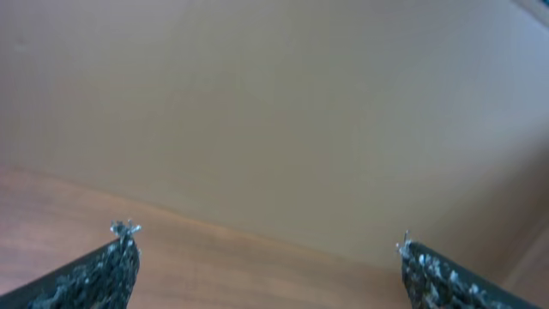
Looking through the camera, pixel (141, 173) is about 23.8 in away.
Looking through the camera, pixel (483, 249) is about 33.2 in away.
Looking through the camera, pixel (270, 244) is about 27.1 in away.
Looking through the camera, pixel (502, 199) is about 31.0 in away.
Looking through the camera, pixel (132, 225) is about 21.4 in away.
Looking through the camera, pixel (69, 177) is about 22.9 in away.
